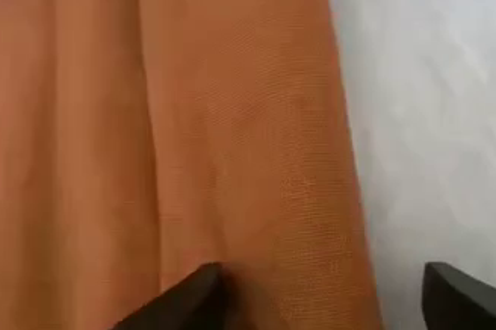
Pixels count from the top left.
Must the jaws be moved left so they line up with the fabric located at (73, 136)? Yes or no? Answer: Yes
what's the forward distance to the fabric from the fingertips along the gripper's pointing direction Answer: 0.029 meters
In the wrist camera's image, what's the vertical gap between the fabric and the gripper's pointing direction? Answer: Up by 0.030 meters
